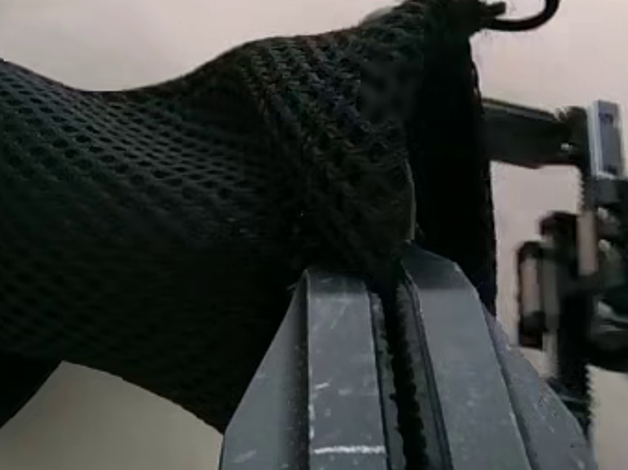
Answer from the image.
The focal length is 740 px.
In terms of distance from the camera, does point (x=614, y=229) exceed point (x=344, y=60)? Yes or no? yes
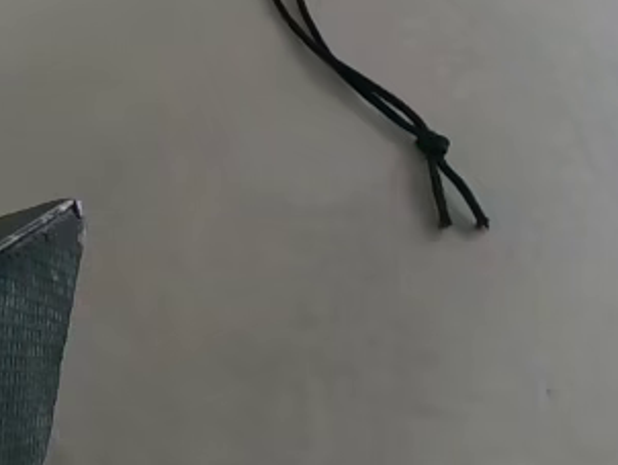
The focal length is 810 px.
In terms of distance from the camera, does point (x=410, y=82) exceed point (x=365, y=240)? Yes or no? yes
